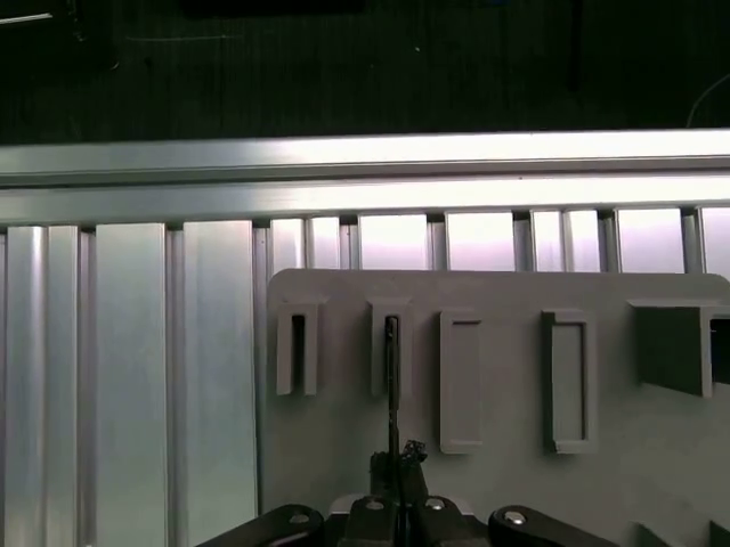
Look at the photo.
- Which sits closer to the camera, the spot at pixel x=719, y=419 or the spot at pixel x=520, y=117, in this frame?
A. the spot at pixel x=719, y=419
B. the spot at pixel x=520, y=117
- A. the spot at pixel x=719, y=419
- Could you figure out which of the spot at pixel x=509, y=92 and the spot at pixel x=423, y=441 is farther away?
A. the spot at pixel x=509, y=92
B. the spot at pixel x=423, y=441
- A. the spot at pixel x=509, y=92
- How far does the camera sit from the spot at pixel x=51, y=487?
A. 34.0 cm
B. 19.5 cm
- B. 19.5 cm
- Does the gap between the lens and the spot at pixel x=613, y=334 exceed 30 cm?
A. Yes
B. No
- B. No
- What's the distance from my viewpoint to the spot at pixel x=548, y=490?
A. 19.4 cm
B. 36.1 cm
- A. 19.4 cm
